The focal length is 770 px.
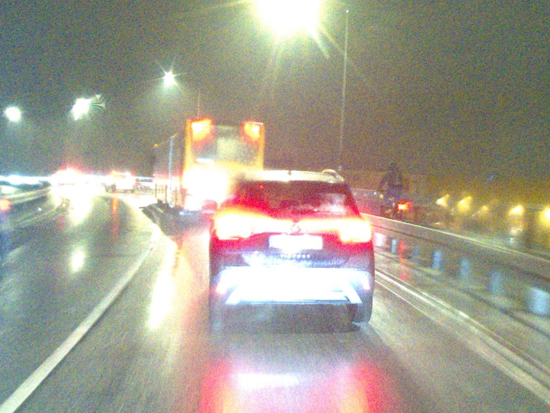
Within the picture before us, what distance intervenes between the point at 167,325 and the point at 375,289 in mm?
2106

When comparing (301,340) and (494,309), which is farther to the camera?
(494,309)

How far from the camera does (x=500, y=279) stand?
9626 mm

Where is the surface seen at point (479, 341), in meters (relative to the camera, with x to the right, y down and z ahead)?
(1.90, 1.20, 7.19)

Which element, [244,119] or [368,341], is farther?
[244,119]

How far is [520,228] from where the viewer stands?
15.9m

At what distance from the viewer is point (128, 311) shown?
8.45 m

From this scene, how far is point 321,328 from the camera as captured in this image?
7.32 meters

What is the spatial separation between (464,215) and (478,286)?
8.88m

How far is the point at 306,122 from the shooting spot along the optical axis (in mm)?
7072

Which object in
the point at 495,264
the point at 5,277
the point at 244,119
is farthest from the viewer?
the point at 244,119

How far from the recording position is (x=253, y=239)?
23.1 feet

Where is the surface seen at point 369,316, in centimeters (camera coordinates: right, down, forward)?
(87, 97, 717)

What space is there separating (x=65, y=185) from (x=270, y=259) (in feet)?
228

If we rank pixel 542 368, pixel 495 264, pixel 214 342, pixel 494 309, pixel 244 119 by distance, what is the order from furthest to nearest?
pixel 244 119, pixel 495 264, pixel 494 309, pixel 214 342, pixel 542 368

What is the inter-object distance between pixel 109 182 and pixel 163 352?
5129 cm

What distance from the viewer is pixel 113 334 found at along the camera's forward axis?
729 centimetres

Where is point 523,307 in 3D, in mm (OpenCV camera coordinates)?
(2694, 1042, 8371)

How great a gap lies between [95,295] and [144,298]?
66 cm

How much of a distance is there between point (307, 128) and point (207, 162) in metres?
16.1

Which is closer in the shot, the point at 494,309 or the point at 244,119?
the point at 494,309

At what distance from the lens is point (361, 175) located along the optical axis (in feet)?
23.7

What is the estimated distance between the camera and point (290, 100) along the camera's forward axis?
707 centimetres
